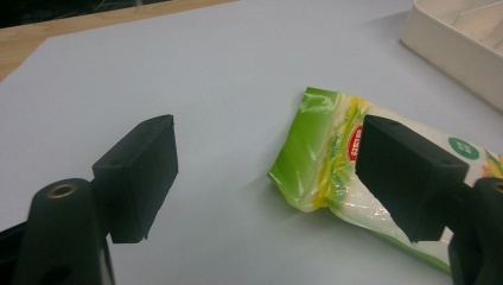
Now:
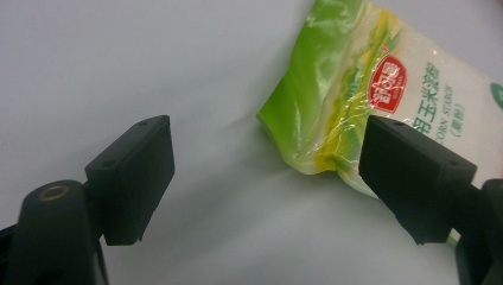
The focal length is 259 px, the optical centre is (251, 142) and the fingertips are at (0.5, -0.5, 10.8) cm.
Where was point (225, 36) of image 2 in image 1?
[242, 125]
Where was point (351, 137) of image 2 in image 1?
[338, 183]
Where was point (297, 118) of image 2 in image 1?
[297, 173]
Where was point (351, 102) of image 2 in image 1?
[335, 159]
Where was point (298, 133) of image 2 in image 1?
[299, 184]
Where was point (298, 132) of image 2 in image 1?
[299, 183]
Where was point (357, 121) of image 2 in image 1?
[340, 172]
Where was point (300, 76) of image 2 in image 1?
[296, 145]
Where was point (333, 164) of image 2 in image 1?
[327, 204]
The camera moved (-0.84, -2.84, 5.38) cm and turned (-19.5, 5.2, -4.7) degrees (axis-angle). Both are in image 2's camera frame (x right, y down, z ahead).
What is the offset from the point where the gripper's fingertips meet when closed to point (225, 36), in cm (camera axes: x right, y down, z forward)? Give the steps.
Same point in image 1: (242, 125)
Lens distortion: small
Without the rotation = (242, 125) rotated by (19.5, -5.2, 4.7) degrees = (222, 28)
Shift in y = 28 - 36 = -8 px, too small to triangulate
Depth: about 17.2 cm
Right of the camera = (x - centre x) * depth / focal length = (225 - 251) * 17.2 / 259 = -1.7 cm
Down from the camera = (y - centre y) * depth / focal length = (36 - 142) * 17.2 / 259 = -7.0 cm
Offset = (right, down, depth) - fingertips = (-1.7, -7.0, 17.2) - (0.5, -0.5, 10.8) = (-2.2, -6.5, 6.4) cm
Between the fingers? no
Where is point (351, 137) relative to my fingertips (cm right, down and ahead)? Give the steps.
Same point in image 1: (338, 183)
Lens distortion: small
Without the rotation = (338, 183) rotated by (19.5, -5.2, 4.7) degrees = (312, 100)
Shift in x = 312 - 351 = -39 px
Pixels from centre = 312 - 251 = 61 px
Depth = (focal length * move right - pixels from centre * move ahead) / shift = (259 * (-0.84) - 61 * 5.38) / (-39) = (-217.56 - 328.18) / (-39) = -545.74 / (-39) = 14.0 cm
Right of the camera = (x - centre x) * depth / focal length = (351 - 251) * 14.0 / 259 = 5.4 cm
Down from the camera = (y - centre y) * depth / focal length = (137 - 142) * 14.0 / 259 = -0.3 cm
Offset = (right, down, depth) - fingertips = (5.4, -0.3, 14.0) - (0.5, -0.5, 10.8) = (4.9, 0.2, 3.2) cm
Between the fingers? no
